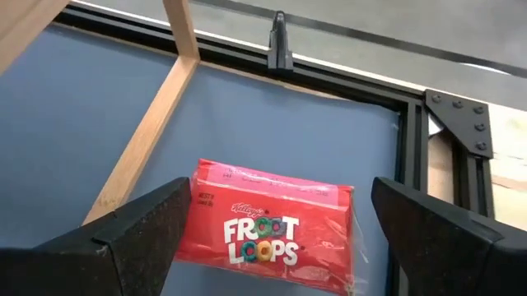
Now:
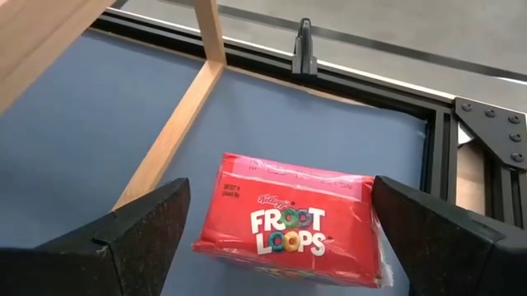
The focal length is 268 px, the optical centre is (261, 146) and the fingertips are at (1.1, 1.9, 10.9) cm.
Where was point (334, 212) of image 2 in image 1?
[309, 221]
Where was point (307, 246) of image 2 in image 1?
[279, 256]
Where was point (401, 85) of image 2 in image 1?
[375, 78]
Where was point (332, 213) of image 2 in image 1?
[306, 222]
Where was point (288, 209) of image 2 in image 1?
[261, 218]
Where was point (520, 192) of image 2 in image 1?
[483, 179]
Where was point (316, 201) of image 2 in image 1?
[290, 210]
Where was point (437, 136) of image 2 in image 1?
[410, 128]
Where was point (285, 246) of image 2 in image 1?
[257, 256]
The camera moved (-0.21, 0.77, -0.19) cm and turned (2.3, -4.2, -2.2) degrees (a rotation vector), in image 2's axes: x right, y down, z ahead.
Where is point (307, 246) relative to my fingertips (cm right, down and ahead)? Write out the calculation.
Same point in image 1: (279, 256)
Lens distortion: small
Corrected for the turn = (279, 256) rotated by (-2.3, 4.2, 2.2) degrees = (295, 271)
Shift in y = 271 − 246 = 25 px
Pixels from centre = 271 − 146 = 125 px
Depth = (focal length × move down − pixels from centre × move ahead) / shift = (268 × 0.77 − 125 × (-0.19)) / 25 = (206.36 − (-23.75)) / 25 = 230.11 / 25 = 9.2 cm
Right of the camera = (x − centre x) × depth / focal length = (307 − 261) × 9.2 / 268 = 1.6 cm
Down from the camera = (y − centre y) × depth / focal length = (246 − 146) × 9.2 / 268 = 3.4 cm
From the fingertips = (right, down, depth) − fingertips = (1.6, 3.4, 9.2) − (1.1, 1.9, 10.9) = (0.5, 1.5, -1.7) cm
Is that point where the fingertips would close? yes
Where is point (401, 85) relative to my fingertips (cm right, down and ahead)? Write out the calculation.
Same point in image 1: (375, 78)
Lens distortion: small
Corrected for the turn = (375, 78) rotated by (-2.3, 4.2, 2.2) degrees = (400, 92)
Shift in y = 92 − 85 = 7 px, too small to triangulate
Depth ≈ 27.7 cm
Right of the camera ≈ 14.7 cm
Down from the camera ≈ -6.4 cm
From the fingertips = (right, down, depth) − fingertips = (14.7, -6.4, 27.7) − (1.1, 1.9, 10.9) = (13.6, -8.3, 16.8) cm
Is that point where the fingertips would close? no
